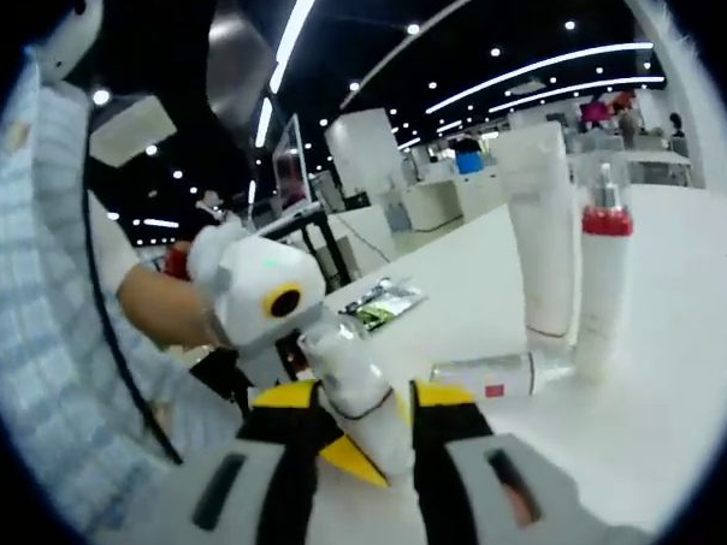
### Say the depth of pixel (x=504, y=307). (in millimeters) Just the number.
359

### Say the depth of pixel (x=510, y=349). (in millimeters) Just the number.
267

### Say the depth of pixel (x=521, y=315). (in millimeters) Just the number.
326

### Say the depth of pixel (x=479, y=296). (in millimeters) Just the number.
407

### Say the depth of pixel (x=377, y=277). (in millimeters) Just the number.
571

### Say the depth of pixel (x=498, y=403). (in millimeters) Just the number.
199

